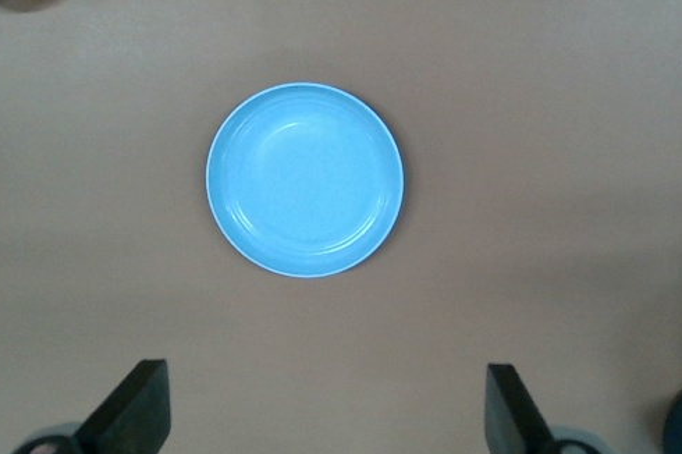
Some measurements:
- aim check on the blue plate at (305,180), tolerance 30 mm
= No.
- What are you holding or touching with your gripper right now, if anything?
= My gripper isn't holding or touching anything.
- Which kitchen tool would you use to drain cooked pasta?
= A colander
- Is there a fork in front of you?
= No, there is no fork in view.
- remaining gripper advance to the blue plate at (305,180)? (in mm) Just the number.
= 403
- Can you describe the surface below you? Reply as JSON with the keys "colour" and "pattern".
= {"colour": "greyish beige", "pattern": "plain"}
